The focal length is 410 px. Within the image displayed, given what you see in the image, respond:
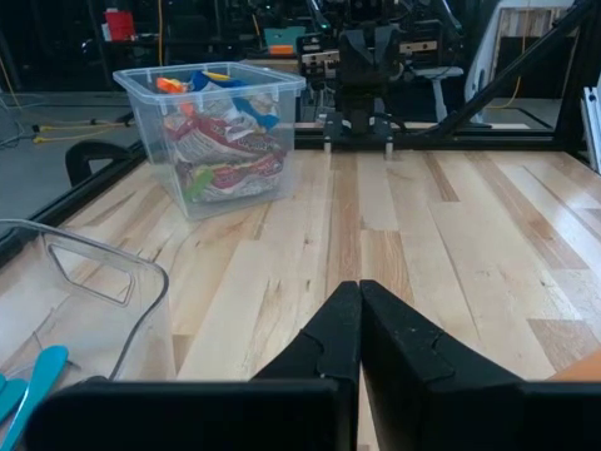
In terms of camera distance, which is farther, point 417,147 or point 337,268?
point 417,147

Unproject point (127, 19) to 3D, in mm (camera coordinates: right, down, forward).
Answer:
(-1668, -1992, 4020)

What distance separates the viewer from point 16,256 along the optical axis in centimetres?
43.8

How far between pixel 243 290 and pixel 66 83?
203.82 inches

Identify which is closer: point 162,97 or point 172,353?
point 172,353

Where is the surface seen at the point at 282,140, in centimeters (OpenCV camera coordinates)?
(-2.1, -10.5, 50.7)

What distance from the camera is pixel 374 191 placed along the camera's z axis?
1.833ft

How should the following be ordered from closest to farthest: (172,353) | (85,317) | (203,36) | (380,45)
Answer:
(172,353), (85,317), (380,45), (203,36)

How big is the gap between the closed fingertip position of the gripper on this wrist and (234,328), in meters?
0.236

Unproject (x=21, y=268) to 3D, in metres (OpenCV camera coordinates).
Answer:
(-0.275, 0.043, 0.416)

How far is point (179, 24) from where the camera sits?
4.196 meters

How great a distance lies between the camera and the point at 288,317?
33.5 centimetres

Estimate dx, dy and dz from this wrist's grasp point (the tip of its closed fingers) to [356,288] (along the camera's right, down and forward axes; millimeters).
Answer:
(-3, -5, -10)

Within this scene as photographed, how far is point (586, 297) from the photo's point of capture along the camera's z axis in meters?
0.338

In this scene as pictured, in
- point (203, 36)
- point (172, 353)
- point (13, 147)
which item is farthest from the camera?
point (203, 36)

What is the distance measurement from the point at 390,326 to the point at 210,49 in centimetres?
468.5

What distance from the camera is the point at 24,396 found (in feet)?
0.876

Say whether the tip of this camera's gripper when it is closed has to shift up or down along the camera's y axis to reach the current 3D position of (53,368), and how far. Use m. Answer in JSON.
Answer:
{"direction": "down", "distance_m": 0.078}

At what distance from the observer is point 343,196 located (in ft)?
1.787

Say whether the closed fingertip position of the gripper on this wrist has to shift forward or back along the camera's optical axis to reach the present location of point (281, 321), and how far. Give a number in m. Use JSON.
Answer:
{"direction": "forward", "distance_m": 0.222}

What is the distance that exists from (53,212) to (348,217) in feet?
1.167

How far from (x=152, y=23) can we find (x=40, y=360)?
4.644 m

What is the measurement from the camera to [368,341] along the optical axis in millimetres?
86

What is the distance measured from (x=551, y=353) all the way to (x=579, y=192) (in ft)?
1.138

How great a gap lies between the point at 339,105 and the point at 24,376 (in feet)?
2.141

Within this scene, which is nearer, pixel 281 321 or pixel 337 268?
pixel 281 321

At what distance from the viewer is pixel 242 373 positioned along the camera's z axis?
0.284m
